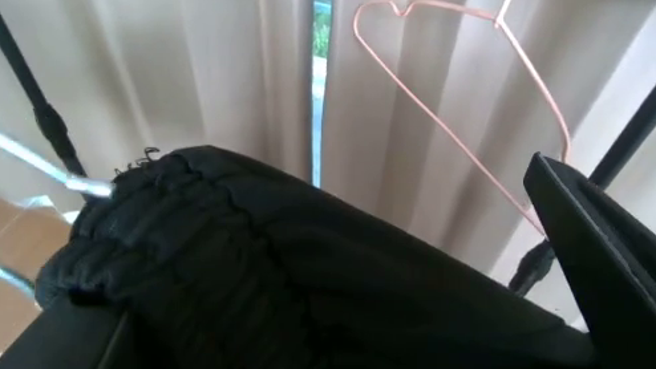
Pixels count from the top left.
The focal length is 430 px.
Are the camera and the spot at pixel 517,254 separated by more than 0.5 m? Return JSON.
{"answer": true}
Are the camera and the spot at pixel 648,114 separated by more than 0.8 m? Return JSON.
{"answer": false}
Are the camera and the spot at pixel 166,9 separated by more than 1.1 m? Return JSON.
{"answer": false}
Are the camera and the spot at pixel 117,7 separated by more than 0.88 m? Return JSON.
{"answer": false}
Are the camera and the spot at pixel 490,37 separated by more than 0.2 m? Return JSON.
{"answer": true}
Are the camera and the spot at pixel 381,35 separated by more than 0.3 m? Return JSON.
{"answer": true}
